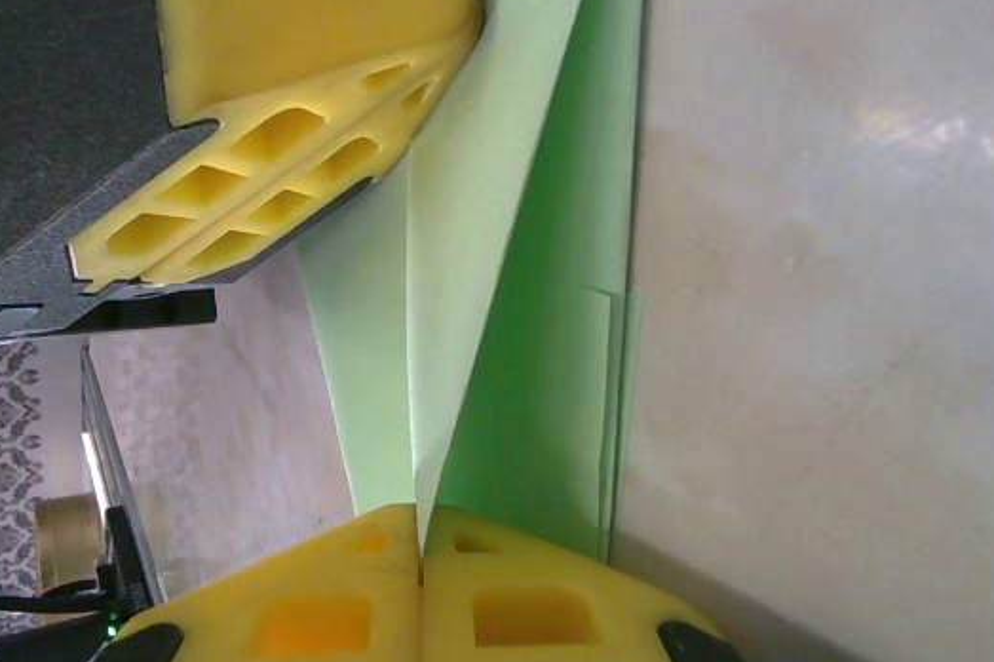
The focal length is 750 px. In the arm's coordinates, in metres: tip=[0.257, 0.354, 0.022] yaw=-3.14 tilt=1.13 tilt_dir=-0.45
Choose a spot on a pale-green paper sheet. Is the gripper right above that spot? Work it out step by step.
Pale-green paper sheet: pixel (464, 292)
Spot straight below the gripper: (500, 524)
Gap right in the picture ≈ -0.001 m
Gap up in the picture ≈ 0.031 m
Picture right, in the arm's axes = (cos(yaw), sin(yaw)) = (cos(-3.14), sin(-3.14)) = (-1.000, -0.002)
Picture up, in the arm's axes = (-sin(yaw), cos(yaw)) = (0.002, -1.000)
Move = gap right · picture right + gap up · picture up = -0.001 · (-1.000, -0.002) + 0.031 · (0.002, -1.000) = (0.001, -0.031) m
New position = tip + move = (0.257, 0.354) + (0.001, -0.031) = (0.258, 0.323) m
Distance to move = √(0.001² + (-0.031)²) = 0.031 m
Lined up (within 0.02 m)? 0.031 ≥ 0.02, so no
